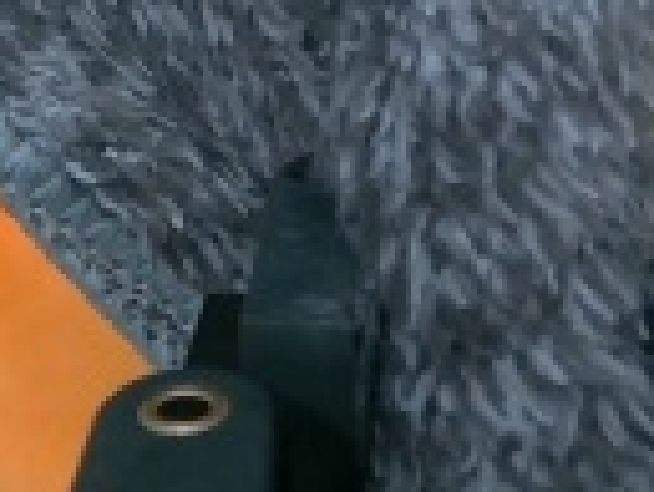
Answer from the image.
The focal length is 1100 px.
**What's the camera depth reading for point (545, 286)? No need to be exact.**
Approx. 0.08m.

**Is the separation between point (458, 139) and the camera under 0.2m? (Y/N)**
Y.

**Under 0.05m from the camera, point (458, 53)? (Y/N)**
N.

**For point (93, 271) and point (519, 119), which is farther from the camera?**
Point (93, 271).

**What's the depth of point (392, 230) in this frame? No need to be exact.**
Approx. 0.08m.

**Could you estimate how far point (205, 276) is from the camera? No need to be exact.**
Approx. 0.10m.

